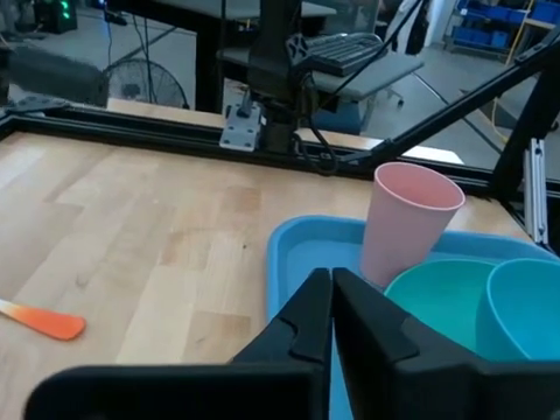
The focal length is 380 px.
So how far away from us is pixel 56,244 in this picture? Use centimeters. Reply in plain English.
Looks like 36.2 cm.
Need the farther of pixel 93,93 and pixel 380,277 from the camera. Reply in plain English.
My answer is pixel 380,277.
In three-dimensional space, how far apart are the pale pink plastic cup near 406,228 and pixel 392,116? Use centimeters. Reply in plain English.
314.0 cm
